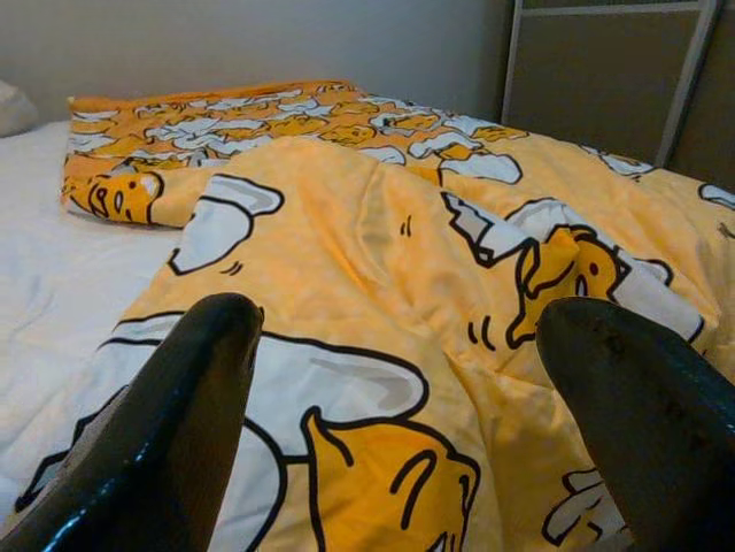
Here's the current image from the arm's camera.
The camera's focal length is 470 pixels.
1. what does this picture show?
it shows a robot gripper's two dark fingers open over a bed with a cartoon-print yellow blanket.
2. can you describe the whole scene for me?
a bed with a white sheet is mostly covered by a rumpled yellow-orange blanket printed with cartoon egg characters. two dark gripper fingers reach in from the bottom of the view. behind the bed there's a plain grey wall and some dark panels with light frames on the right.
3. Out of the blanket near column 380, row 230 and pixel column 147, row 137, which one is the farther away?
pixel column 147, row 137
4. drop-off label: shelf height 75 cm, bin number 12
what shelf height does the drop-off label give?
the label gives a shelf height of 75 cm.
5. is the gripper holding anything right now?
no, its fingers are open with nothing held between them.
